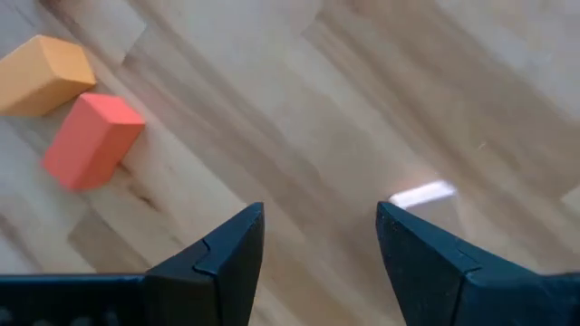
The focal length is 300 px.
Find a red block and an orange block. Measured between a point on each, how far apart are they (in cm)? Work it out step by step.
Red block: at (90, 140), depth ≈ 18.2 cm
Orange block: at (41, 74), depth ≈ 18.5 cm
Gap across the image ≈ 5.4 cm
Depth gap = 18.5 - 18.2 = 0.3 cm
Distance = √(gap across the image² + depth gap²) = √(5.4² + 0.3²) = 5.4 cm
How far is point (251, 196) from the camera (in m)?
0.195
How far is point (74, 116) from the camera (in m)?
0.181
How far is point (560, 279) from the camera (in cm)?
4.0
